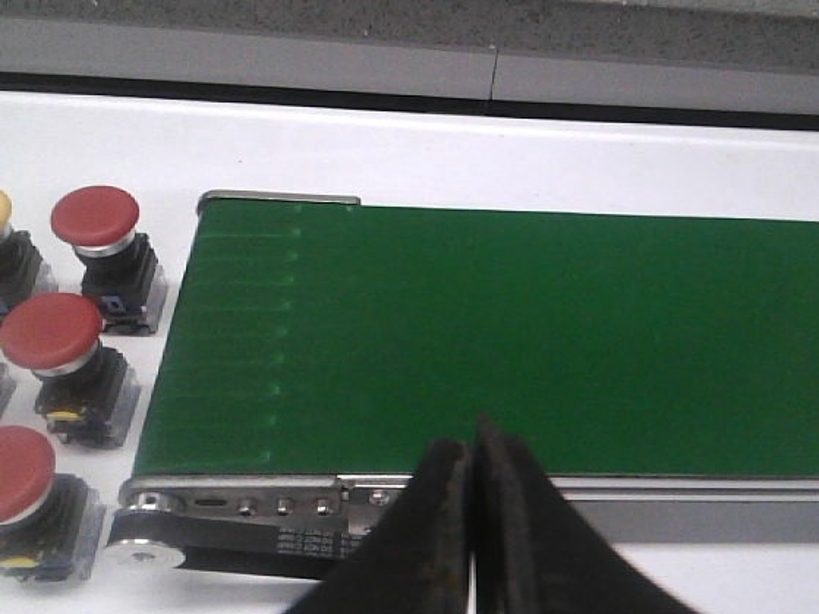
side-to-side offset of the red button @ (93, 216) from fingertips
Left: 0.174 m

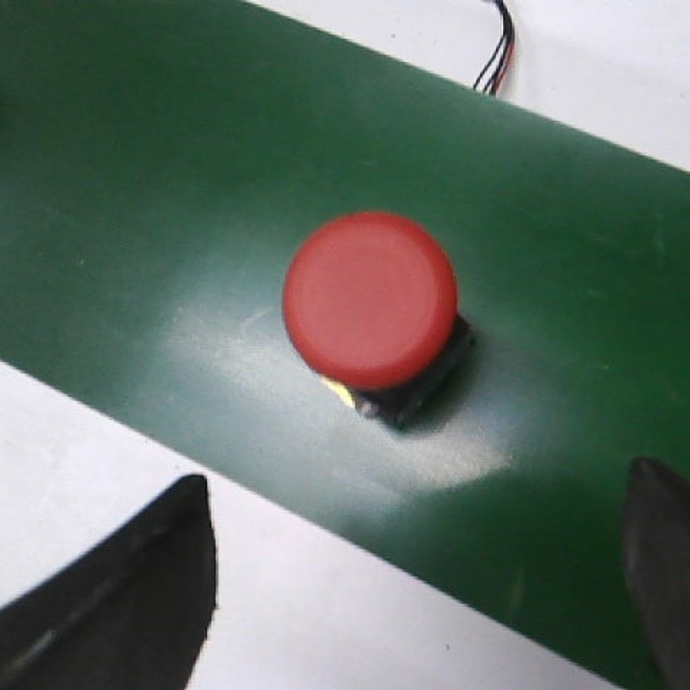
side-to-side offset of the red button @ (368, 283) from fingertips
Left: 0.011 m

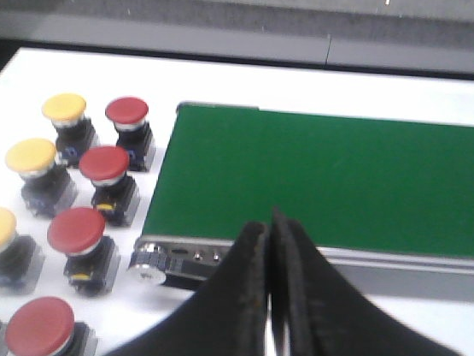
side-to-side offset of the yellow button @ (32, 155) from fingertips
Left: 0.191 m

